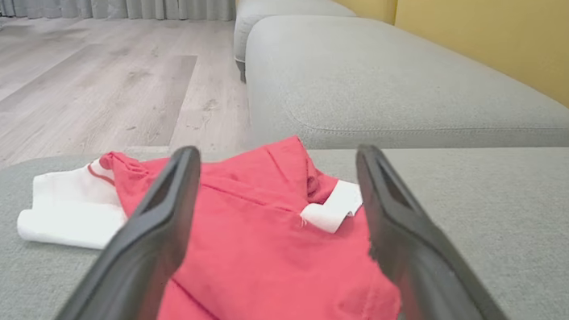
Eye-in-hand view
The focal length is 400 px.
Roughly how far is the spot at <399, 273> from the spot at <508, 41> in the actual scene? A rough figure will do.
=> 3 ft or so.
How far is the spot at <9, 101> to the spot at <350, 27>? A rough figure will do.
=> Roughly 5 ft in a straight line.
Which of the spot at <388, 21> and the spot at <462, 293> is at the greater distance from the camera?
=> The spot at <388, 21> is further away.
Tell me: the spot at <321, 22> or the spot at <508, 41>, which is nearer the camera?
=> I'd say the spot at <508, 41>.
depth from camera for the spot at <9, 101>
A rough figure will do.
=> It's roughly 5 ft from the lens.
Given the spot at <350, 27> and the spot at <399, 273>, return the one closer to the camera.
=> Closer: the spot at <399, 273>
